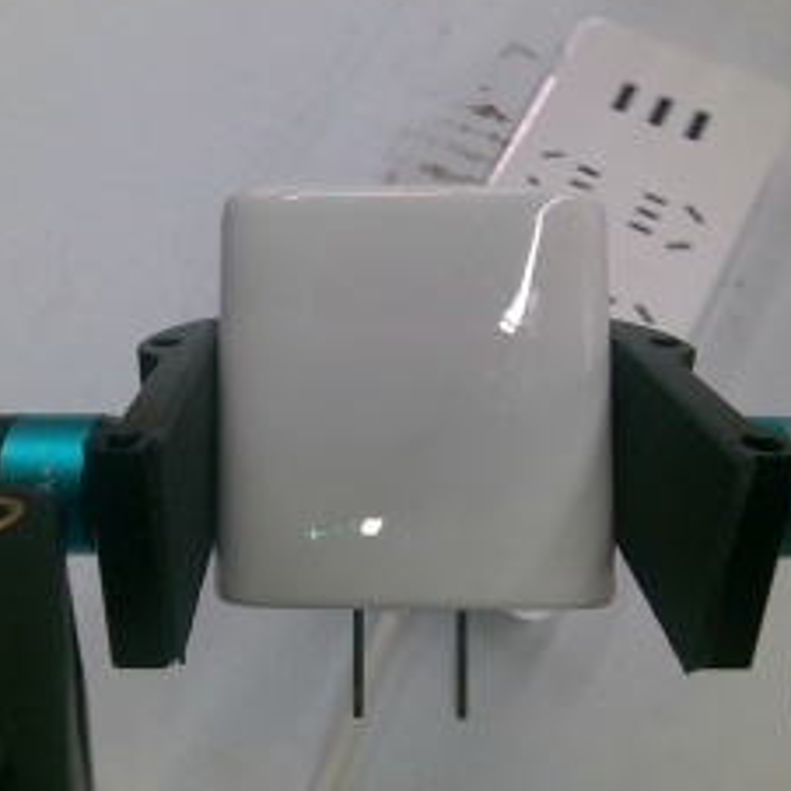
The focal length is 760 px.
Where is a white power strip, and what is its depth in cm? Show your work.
Pixel: (652, 131)
Endpoints: (522, 119), (744, 222)
Size in the image = √((744 - 522)² + (222 - 119)²) = 245 px
Physical size ≈ 8.9 cm
Depth = focal length × physical size / size in the image = 760 × 8.9 / 245 = 27.6 cm
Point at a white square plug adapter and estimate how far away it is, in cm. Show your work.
Pixel: (418, 432)
Endpoints: (414, 190), (414, 603)
Size in the image = 603 - 190 = 413 px
Physical size ≈ 5.1 cm
Depth = focal length × physical size / size in the image = 760 × 5.1 / 413 = 9.4 cm
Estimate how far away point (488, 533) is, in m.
0.092
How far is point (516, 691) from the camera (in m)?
0.255
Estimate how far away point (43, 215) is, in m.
0.338
